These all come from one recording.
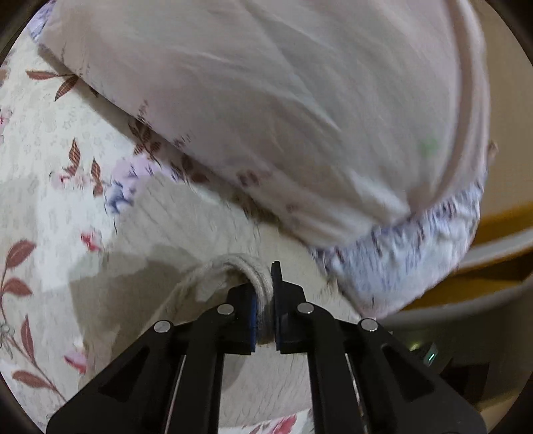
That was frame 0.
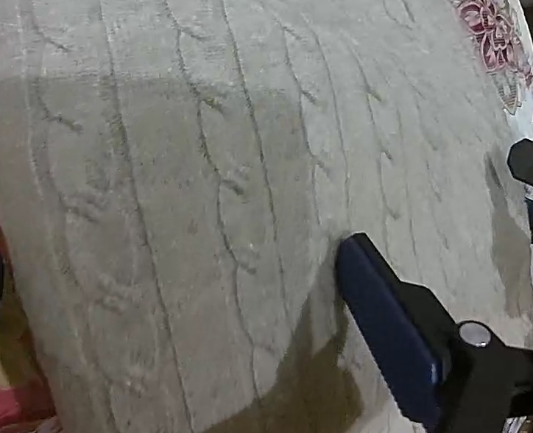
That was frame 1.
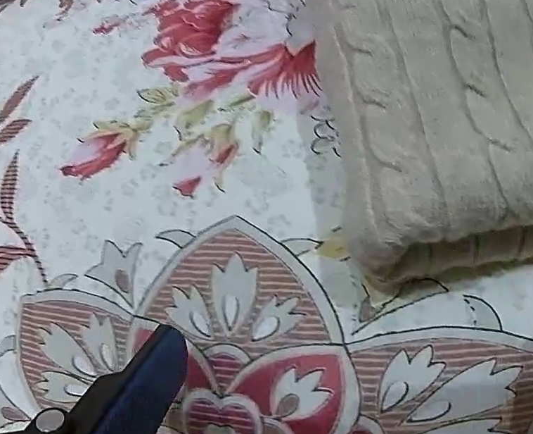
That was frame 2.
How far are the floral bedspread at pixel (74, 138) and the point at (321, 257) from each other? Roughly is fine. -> 13 cm
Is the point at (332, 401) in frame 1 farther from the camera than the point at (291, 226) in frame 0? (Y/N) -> N
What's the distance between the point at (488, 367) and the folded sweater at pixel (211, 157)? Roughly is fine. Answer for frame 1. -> 7 cm
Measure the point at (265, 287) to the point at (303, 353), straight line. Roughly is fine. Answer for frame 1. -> 2 cm
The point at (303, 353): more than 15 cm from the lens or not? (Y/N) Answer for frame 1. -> N
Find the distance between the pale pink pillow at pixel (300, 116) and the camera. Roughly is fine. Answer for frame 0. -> 10 cm
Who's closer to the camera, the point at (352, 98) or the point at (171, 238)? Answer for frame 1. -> the point at (171, 238)
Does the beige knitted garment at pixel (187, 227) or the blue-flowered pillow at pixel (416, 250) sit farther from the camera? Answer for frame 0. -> the blue-flowered pillow
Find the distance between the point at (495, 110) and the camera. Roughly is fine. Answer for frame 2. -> 10 cm
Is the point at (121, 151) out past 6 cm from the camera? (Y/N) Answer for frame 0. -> Y
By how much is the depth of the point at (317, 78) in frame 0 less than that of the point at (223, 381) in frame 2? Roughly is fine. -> 4 cm
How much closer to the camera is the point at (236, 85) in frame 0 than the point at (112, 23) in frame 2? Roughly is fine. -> 13 cm
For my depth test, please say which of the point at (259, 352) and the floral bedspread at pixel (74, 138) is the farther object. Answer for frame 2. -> the floral bedspread at pixel (74, 138)
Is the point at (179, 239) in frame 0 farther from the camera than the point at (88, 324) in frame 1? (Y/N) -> Y
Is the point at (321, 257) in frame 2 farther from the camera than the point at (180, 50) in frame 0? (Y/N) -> Y
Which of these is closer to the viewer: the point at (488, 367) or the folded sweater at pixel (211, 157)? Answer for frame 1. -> the point at (488, 367)
